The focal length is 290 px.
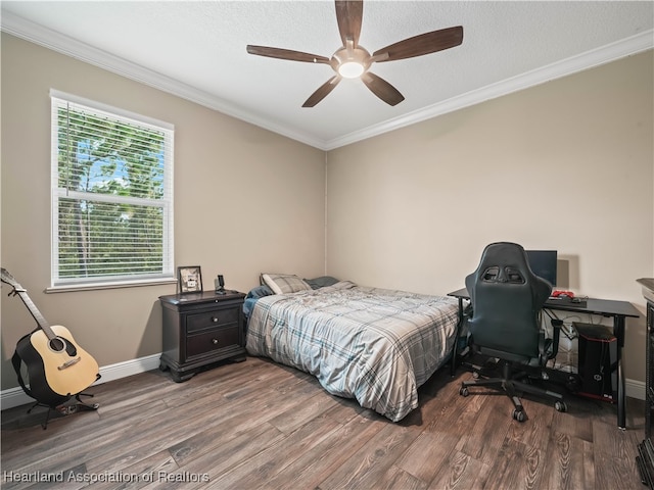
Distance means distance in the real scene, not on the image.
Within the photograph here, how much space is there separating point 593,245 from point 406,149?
215 centimetres

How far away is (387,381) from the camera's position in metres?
1.90

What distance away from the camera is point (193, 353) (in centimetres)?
257

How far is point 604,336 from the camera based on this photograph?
2.10 meters

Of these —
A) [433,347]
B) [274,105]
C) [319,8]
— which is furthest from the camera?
[274,105]

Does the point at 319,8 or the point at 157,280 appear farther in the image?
the point at 157,280

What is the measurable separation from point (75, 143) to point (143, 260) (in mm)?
1114

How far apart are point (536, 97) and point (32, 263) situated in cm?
456

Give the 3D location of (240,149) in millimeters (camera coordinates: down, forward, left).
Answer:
(-1161, 3471, 1049)

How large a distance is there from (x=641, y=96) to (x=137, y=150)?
434 centimetres

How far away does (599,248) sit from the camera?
244cm

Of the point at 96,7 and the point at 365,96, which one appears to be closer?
the point at 96,7

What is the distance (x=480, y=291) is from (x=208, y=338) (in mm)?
2375

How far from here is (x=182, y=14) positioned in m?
2.02

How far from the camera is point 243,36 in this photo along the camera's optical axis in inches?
87.8

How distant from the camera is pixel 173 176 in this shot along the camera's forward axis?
2895mm

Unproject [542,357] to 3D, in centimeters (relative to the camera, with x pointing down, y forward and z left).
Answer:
(78, 196, -148)

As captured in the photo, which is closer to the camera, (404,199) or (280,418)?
(280,418)

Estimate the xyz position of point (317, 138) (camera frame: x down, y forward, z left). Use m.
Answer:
(-1.63, 4.35, 0.15)

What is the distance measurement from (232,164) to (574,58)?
346 cm

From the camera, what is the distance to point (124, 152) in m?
2.62

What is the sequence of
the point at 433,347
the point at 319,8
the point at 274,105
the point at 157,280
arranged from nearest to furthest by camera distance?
the point at 319,8
the point at 433,347
the point at 157,280
the point at 274,105

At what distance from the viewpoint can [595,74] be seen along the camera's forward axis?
247 cm
